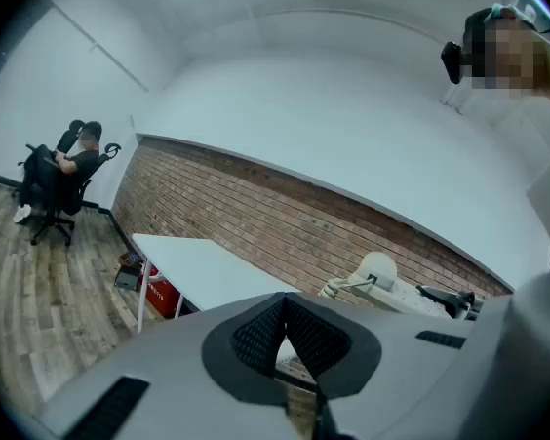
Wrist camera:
<question>From the camera, how far is the spot at pixel (x=260, y=220)? (in centimetres)</question>
<answer>Around 100.9cm.</answer>
<question>From the camera, how far is the spot at pixel (x=325, y=268)? (in centimetres)</question>
<answer>Around 85.8cm.</answer>
<question>From the camera, how far is the spot at pixel (x=216, y=277)? (in centimetres)</question>
<answer>Around 60.2cm.</answer>
<question>From the camera, how far is the spot at pixel (x=239, y=157)? (in centimetres)</question>
<answer>Around 106.1cm.</answer>
<question>From the camera, how far is the spot at pixel (x=155, y=237)? (in centimetres)</question>
<answer>Around 64.2cm.</answer>
<question>From the camera, how far is the spot at pixel (x=352, y=297)? (in centimetres)</question>
<answer>Around 78.2cm.</answer>
<question>How far apart, point to point, are the spot at pixel (x=239, y=157) and the spot at pixel (x=216, y=277)? (in centimetres)</question>
<answer>Just about 86.0cm.</answer>
<question>From the camera, how far is the spot at pixel (x=373, y=213)? (in centimetres)</question>
<answer>I'd say 83.2cm.</answer>
